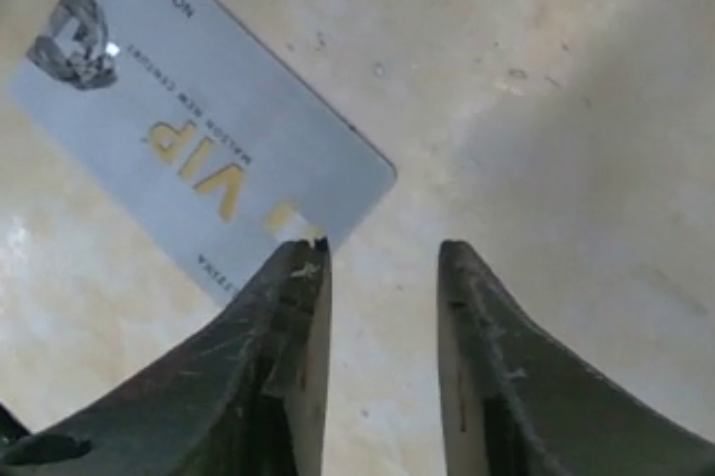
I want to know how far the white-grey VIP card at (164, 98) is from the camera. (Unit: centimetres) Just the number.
21.4

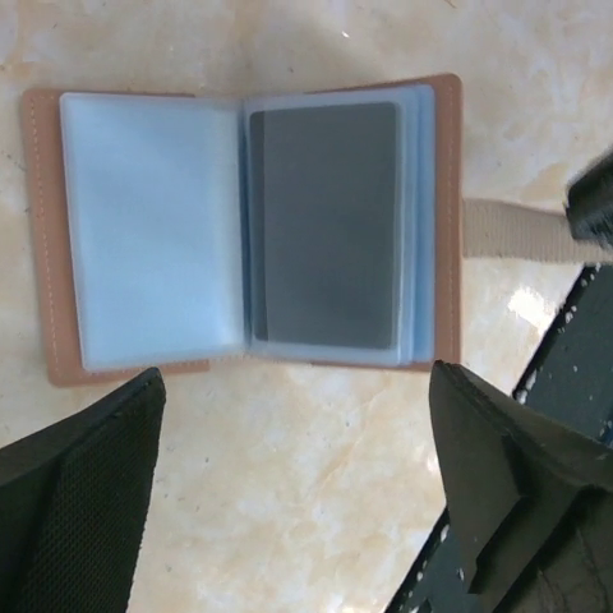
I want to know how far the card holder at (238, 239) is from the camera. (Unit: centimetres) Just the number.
21.8

